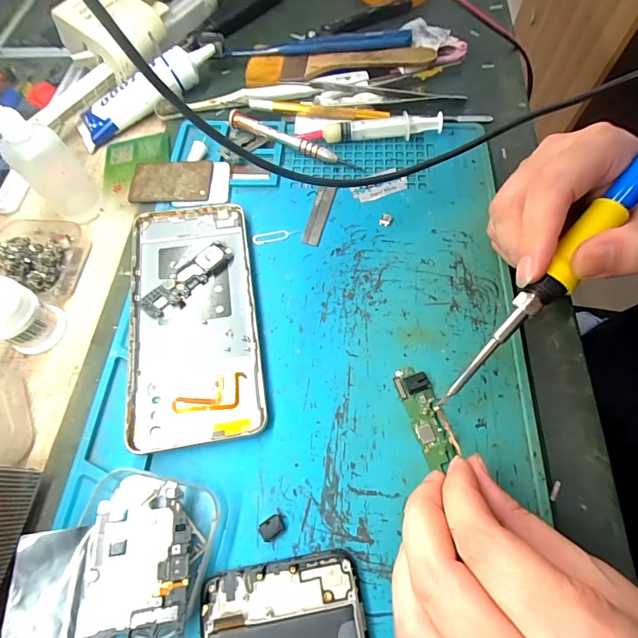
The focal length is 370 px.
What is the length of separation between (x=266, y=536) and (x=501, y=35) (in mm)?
433

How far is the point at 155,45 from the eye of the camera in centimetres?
31.6

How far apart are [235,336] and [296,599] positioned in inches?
5.44

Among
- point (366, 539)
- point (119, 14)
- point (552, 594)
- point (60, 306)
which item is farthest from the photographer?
point (119, 14)

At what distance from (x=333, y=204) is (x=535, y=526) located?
8.69 inches

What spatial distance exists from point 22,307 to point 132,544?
0.14 m

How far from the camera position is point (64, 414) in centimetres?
21.8

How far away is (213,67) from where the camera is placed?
1.113 feet

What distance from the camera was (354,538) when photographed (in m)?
0.18

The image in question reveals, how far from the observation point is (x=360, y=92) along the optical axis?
0.31 m

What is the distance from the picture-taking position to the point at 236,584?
6.79 inches

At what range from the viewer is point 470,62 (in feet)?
1.07

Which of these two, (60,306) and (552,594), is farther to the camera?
(60,306)

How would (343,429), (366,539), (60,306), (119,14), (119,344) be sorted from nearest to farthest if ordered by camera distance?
(366,539) < (343,429) < (119,344) < (60,306) < (119,14)

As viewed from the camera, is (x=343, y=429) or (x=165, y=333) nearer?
(x=343, y=429)

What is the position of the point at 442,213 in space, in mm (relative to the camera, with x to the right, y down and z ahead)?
(88, -75, 262)

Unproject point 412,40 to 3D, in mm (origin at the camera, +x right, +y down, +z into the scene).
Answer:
(84, -251, 329)

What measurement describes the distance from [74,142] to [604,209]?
391 mm

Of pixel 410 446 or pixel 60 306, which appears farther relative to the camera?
pixel 60 306

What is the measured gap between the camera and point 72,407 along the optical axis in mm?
219

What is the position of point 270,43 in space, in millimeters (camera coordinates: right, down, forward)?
(-47, -266, 353)

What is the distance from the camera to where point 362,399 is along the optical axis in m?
0.21

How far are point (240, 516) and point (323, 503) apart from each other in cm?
4.3
